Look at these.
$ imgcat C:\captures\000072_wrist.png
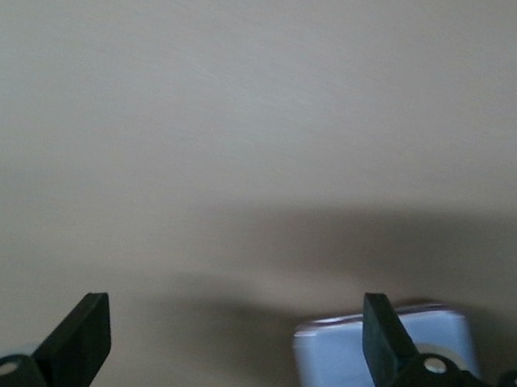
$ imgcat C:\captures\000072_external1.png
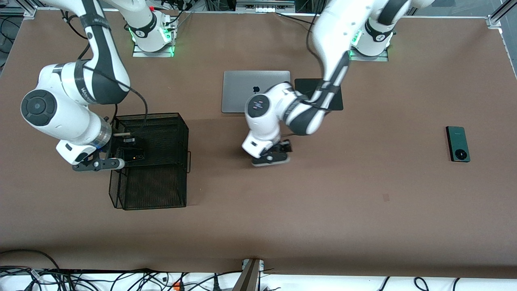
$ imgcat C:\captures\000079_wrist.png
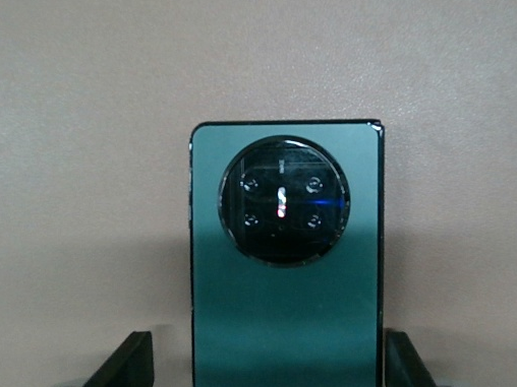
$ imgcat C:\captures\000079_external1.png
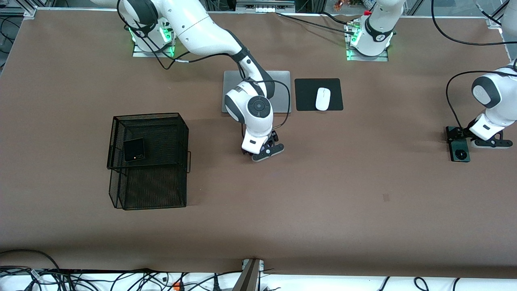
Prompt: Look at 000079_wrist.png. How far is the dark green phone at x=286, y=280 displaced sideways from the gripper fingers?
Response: 0.8 cm to the right

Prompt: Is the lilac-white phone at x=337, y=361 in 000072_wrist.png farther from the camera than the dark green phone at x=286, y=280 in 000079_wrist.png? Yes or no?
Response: yes

